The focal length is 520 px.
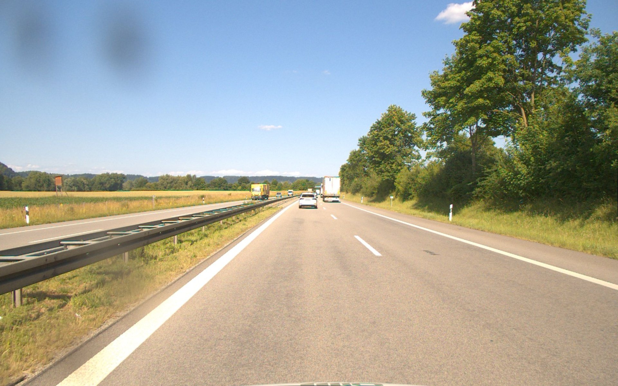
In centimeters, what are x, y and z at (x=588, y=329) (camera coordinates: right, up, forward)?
(316, -154, 598)

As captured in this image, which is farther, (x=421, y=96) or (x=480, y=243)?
(x=421, y=96)

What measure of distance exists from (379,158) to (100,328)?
68861mm

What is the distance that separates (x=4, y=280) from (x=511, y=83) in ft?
106

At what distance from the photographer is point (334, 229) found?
2165cm

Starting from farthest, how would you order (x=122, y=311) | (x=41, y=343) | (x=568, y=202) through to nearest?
(x=568, y=202) → (x=122, y=311) → (x=41, y=343)

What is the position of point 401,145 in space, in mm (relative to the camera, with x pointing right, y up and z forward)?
(12960, 6201, 76823)

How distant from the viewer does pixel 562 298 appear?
7877 millimetres

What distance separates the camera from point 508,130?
3233 cm

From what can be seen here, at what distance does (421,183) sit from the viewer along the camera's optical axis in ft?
165

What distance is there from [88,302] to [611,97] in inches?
874

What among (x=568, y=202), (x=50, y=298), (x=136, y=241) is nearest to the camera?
(x=50, y=298)

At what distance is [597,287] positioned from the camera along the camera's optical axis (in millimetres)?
8811

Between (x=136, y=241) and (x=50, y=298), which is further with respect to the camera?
(x=136, y=241)

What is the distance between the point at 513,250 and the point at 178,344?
11767 mm

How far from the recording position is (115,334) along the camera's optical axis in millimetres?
5519

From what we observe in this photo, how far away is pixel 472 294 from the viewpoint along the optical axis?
7967 millimetres

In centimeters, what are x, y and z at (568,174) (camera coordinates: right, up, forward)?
(1205, 69, 2463)

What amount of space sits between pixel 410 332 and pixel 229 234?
491 inches

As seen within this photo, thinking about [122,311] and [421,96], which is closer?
[122,311]

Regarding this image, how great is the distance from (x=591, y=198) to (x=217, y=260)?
19.1 m

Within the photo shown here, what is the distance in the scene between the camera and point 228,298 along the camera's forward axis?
7.42 meters

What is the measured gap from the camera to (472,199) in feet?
122
